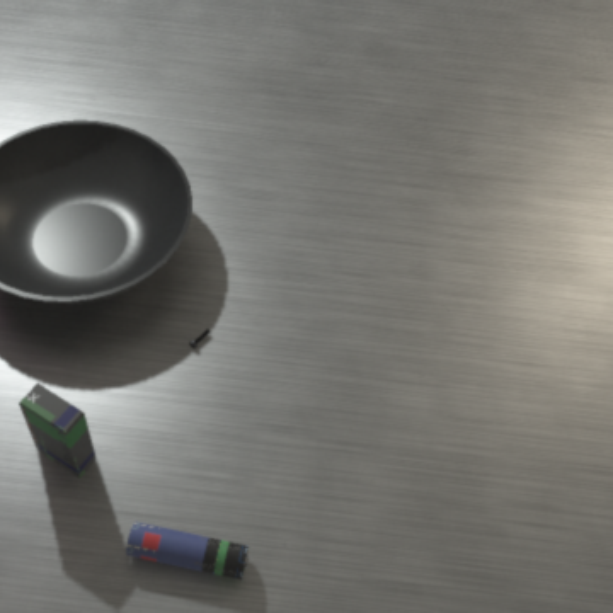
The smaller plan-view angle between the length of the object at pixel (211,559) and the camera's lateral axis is 10°.
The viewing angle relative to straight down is 35°.
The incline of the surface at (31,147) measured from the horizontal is 60°.
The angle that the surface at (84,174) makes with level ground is 37°.
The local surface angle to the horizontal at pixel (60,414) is 1°.
